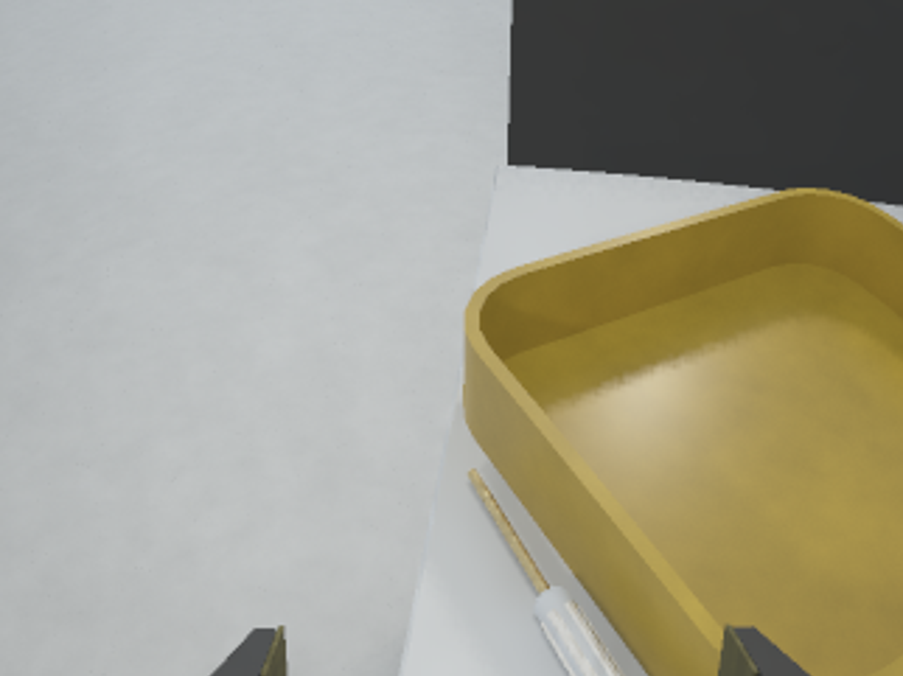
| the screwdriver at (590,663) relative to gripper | Right: 0.038 m; down: 0.076 m; forward: 0.130 m |
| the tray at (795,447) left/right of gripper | Right |
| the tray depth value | 0.377 m |
